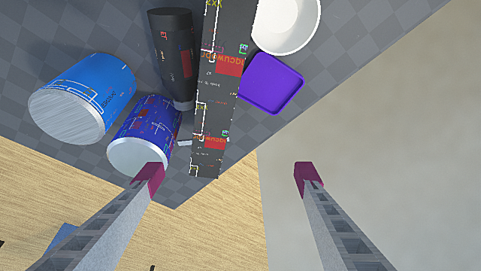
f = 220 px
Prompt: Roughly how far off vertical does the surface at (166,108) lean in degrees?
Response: 0

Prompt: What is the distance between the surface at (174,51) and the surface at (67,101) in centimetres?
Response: 12

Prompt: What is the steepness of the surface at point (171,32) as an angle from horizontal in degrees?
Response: 11

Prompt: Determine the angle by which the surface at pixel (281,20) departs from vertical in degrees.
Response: 90

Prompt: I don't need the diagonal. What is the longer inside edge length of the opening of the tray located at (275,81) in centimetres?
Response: 8

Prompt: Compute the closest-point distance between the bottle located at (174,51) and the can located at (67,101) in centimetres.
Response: 5

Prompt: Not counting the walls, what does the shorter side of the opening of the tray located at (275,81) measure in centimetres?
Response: 7

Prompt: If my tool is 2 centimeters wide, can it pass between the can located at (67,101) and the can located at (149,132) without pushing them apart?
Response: no

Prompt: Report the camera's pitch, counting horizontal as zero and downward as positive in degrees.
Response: 50

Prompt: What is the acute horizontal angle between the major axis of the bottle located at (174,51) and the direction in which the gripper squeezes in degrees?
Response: 87

